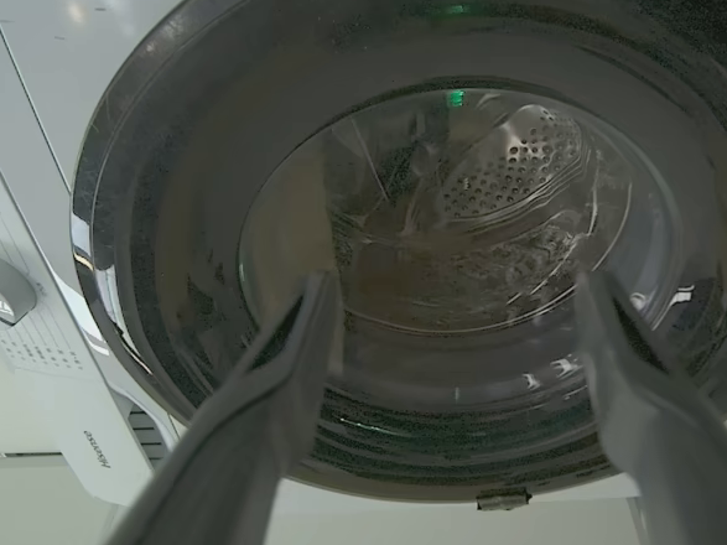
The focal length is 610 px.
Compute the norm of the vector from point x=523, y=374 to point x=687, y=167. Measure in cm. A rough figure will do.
25 cm
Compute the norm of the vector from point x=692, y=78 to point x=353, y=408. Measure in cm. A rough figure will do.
36 cm
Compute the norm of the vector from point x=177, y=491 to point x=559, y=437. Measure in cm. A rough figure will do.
49 cm
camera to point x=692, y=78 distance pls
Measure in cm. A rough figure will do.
30 cm
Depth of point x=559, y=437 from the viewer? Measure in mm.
519 mm
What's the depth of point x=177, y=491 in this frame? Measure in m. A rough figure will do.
0.08 m
